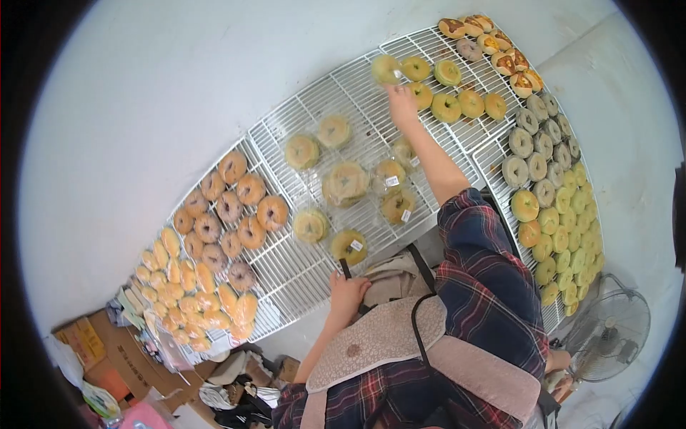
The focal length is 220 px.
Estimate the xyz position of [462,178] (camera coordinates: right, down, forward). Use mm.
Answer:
(196, -71, 363)

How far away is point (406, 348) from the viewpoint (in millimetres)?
237

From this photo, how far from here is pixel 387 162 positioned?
0.553 metres

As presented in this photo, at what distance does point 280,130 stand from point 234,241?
37.5 cm

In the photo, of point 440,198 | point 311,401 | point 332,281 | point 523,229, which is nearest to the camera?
point 311,401

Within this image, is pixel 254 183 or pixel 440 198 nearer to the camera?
pixel 440 198

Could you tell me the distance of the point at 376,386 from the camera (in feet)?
0.641

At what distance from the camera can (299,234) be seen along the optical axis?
59.4 cm

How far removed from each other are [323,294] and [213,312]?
43.6cm

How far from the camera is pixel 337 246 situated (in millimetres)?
587

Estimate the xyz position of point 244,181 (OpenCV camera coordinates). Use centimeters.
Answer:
(-32.9, -10.7, 59.1)

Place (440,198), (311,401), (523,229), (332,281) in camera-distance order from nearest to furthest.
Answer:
(311,401), (440,198), (332,281), (523,229)

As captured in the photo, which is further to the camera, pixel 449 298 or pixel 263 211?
pixel 263 211

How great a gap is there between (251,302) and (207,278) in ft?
0.619

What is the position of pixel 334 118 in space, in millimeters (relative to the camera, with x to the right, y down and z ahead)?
(-59, -277, 571)

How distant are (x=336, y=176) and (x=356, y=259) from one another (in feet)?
0.786

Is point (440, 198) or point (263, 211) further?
point (263, 211)

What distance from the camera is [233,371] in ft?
3.501

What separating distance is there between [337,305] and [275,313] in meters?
0.347

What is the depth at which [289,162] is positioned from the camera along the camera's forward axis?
0.579 m

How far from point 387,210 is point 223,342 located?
0.837 m

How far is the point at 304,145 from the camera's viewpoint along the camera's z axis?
578 mm

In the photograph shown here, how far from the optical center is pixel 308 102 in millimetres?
608
